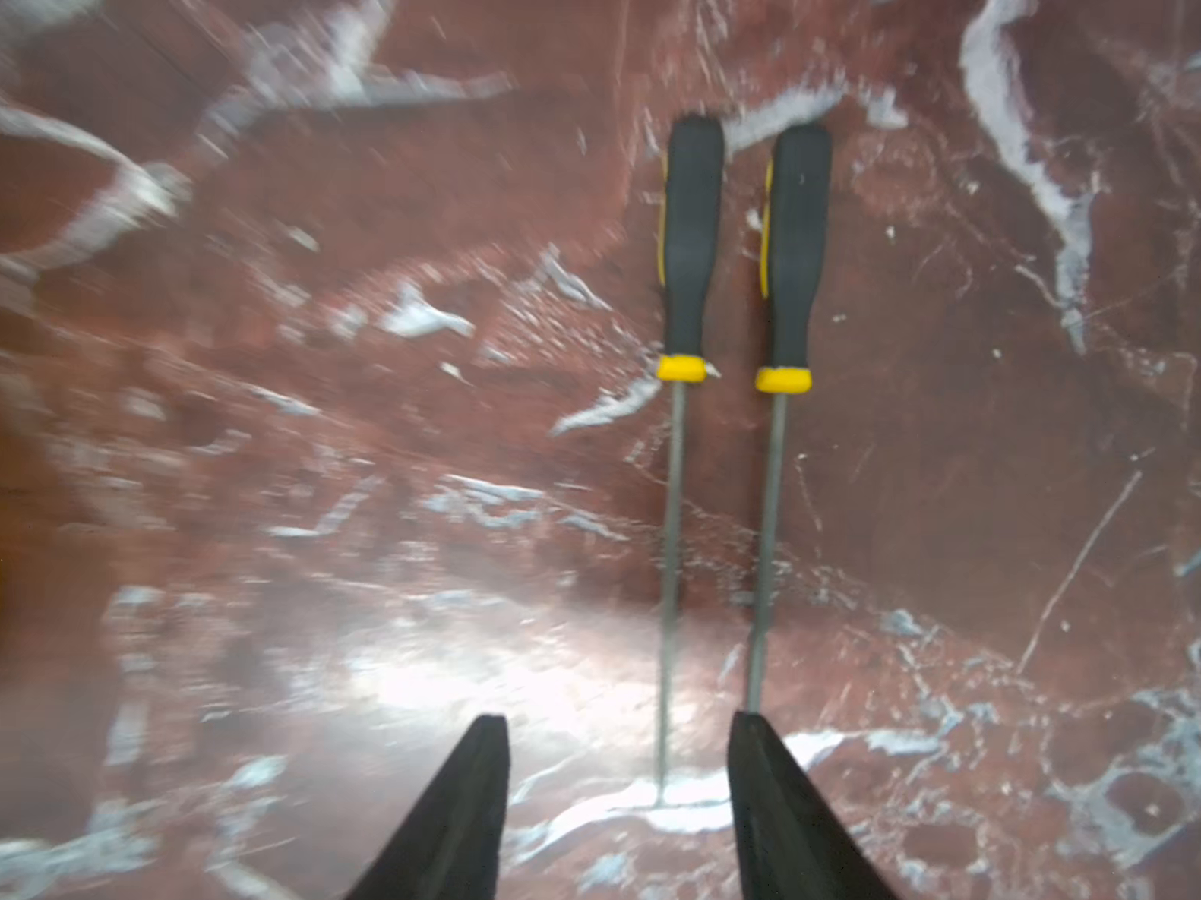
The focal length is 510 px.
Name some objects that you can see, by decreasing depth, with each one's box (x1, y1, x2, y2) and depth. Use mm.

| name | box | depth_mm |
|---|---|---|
| yellow plastic object | [657, 355, 707, 383] | 132 |
| yellow plastic object | [756, 368, 811, 394] | 129 |
| black and yellow screwdriver | [655, 116, 725, 804] | 127 |
| black and yellow screwdriver | [746, 124, 832, 712] | 126 |

